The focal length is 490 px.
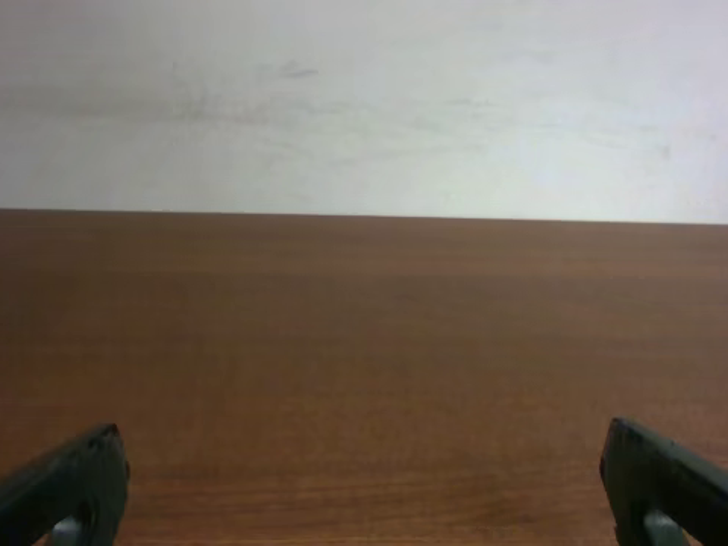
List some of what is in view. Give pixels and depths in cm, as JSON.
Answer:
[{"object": "white wall", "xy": [367, 91], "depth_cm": 56.4}]

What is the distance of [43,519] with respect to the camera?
72 mm

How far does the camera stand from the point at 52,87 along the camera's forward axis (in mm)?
550

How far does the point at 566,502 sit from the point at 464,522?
6.4 centimetres

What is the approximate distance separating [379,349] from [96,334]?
0.23 metres

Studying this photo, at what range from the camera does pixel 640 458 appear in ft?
0.27

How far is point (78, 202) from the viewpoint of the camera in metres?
0.61

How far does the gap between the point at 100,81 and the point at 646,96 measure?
63.0 cm

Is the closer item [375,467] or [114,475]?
[114,475]

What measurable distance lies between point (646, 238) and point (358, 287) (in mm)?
390

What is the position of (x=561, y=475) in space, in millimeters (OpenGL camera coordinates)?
(122, -125, -301)

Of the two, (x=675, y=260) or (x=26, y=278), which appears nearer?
(x=26, y=278)

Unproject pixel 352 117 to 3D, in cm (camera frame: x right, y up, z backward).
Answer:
(-1.3, 18.2, -57.7)

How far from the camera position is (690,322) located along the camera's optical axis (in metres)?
0.46

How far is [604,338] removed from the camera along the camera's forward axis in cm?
42.8

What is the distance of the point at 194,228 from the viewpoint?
0.59 metres

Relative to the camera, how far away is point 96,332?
40.8 centimetres

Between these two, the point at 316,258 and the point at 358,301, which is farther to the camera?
the point at 316,258
